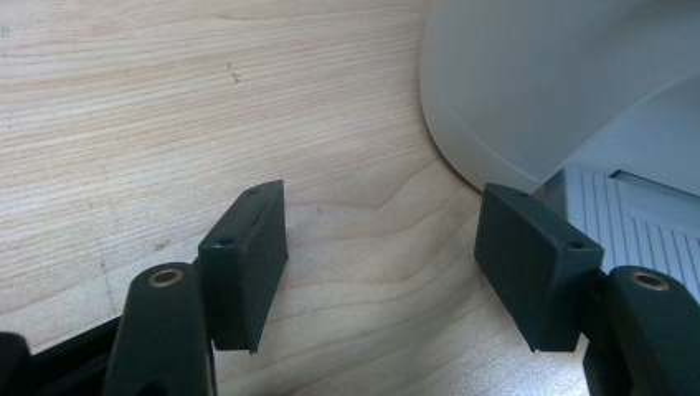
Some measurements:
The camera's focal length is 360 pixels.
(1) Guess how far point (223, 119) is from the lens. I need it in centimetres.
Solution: Looks like 13 centimetres.
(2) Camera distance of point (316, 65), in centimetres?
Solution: Close to 15 centimetres.
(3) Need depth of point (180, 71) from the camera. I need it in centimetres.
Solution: Maybe 14 centimetres.
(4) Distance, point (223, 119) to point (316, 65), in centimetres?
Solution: Roughly 5 centimetres in a straight line.
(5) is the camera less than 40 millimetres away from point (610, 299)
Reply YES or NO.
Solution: NO
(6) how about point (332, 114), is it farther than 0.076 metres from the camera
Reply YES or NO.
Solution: YES
